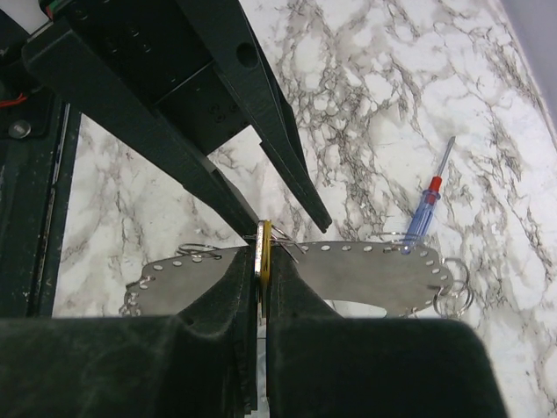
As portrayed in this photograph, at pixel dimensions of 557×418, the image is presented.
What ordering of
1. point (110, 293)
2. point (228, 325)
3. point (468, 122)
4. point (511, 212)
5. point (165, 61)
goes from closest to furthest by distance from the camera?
point (228, 325) < point (165, 61) < point (110, 293) < point (511, 212) < point (468, 122)

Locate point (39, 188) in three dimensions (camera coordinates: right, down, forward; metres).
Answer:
(-0.331, -0.028, 0.474)

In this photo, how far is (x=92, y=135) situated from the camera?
0.50 metres

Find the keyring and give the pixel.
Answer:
[454,299]

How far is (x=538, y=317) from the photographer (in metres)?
0.42

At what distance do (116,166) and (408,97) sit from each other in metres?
0.45

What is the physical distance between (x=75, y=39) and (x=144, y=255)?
36.4cm

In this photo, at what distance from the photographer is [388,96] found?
0.53 metres

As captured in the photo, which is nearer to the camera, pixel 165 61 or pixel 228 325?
pixel 228 325

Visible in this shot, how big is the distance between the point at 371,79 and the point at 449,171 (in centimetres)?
18.9

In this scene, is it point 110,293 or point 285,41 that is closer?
point 110,293

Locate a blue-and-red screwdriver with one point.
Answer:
[426,208]

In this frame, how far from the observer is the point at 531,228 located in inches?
18.18

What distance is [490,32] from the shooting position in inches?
22.91

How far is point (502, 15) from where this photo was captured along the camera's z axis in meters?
0.59

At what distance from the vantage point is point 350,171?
0.49 metres

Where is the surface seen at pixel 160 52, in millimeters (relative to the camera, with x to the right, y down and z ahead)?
(-49, -64, 141)

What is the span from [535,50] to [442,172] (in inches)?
11.59

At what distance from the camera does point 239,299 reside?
0.09 m
